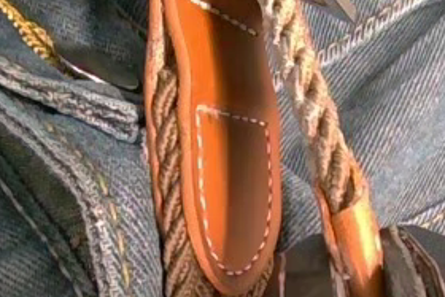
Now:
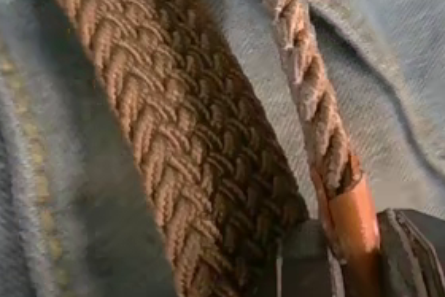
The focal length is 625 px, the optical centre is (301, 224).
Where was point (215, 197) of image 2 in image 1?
moved
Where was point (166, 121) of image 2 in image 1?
moved
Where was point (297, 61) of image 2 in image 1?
moved
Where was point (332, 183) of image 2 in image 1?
moved
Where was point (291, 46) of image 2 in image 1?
moved
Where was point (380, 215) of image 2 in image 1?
on the gripper
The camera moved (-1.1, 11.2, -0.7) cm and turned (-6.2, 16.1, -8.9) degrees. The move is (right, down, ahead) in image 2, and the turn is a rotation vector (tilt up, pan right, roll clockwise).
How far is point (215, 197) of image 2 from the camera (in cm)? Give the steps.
Match in image 1: it moved, so can't triangulate
Estimated depth ≈ 9.0 cm
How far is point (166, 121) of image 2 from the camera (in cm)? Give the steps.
Match in image 1: it moved, so can't triangulate
Estimated depth ≈ 9.2 cm
